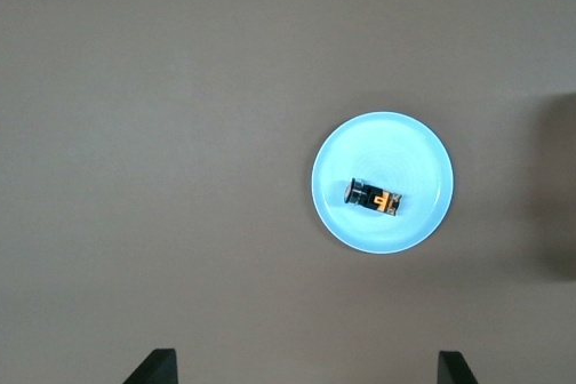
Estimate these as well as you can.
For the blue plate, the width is 18.6 centimeters.
